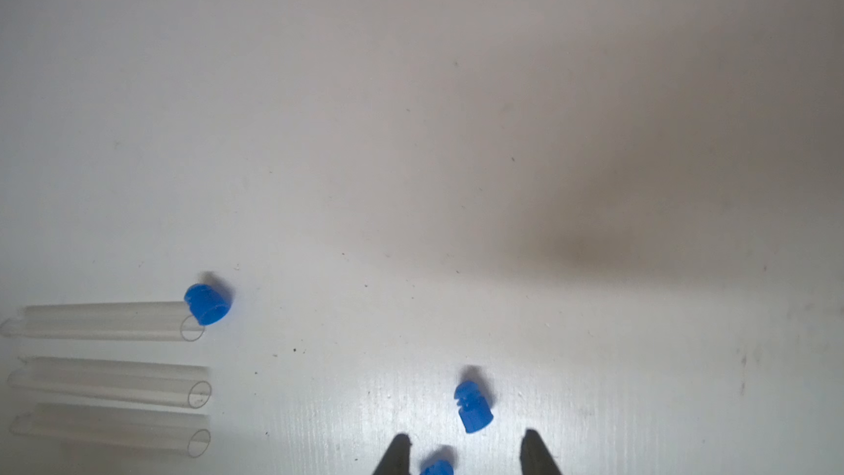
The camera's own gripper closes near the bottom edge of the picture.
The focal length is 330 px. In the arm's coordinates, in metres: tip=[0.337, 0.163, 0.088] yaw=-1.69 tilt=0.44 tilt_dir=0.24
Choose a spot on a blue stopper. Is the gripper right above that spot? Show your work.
Blue stopper: at (474, 407)
Spot straight below the gripper: (485, 360)
Gap right in the image ≈ -0.004 m
Gap up in the image ≈ -0.020 m
Image right, in the arm's axes = (cos(yaw), sin(yaw)) = (cos(-1.69), sin(-1.69)) = (-0.119, -0.993)
Image up, in the arm's axes = (-sin(yaw), cos(yaw)) = (0.993, -0.119)
Move = gap right × image right + gap up × image up = -0.004 × (-0.119, -0.993) + (-0.020) × (0.993, -0.119) = (-0.019, 0.006) m
Goal = tip + move = (0.337, 0.163) + (-0.019, 0.006) = (0.318, 0.169) m
Length of the move = √((-0.019)² + 0.006²) = 0.01992 m
Lined up (within 0.02 m)? 0.01992 < 0.02, so yes
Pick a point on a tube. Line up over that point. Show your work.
Tube: at (164, 385)
Spot straight below the gripper: (485, 360)
Gap right in the image ≈ -0.205 m
Gap up in the image ≈ -0.028 m
Image right, in the arm's axes = (cos(yaw), sin(yaw)) = (cos(-1.69), sin(-1.69)) = (-0.119, -0.993)
Image up, in the arm's axes = (-sin(yaw), cos(yaw)) = (0.993, -0.119)
Move = gap right × image right + gap up × image up = -0.205 × (-0.119, -0.993) + (-0.028) × (0.993, -0.119) = (-0.003, 0.207) m
Goal = tip + move = (0.337, 0.163) + (-0.003, 0.207) = (0.334, 0.370) m
Length of the move = √((-0.003)² + 0.207²) = 0.207 m
Lined up before moving (within 0.02 m)? 0.207 ≥ 0.02, so no
